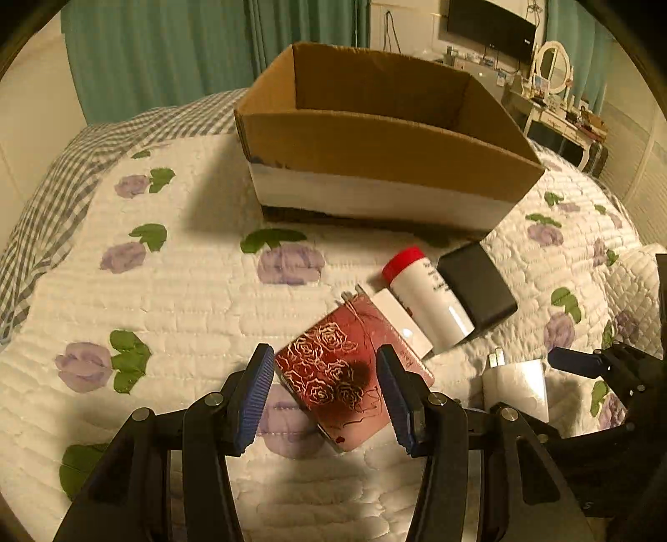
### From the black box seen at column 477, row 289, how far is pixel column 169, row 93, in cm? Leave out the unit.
142.0

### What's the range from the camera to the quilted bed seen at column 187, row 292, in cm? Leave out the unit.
15.9

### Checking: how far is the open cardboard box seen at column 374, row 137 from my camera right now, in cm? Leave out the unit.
12.7

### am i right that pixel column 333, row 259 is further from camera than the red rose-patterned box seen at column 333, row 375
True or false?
true

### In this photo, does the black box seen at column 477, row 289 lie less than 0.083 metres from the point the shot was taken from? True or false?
false

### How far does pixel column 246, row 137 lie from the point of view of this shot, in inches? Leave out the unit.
5.2

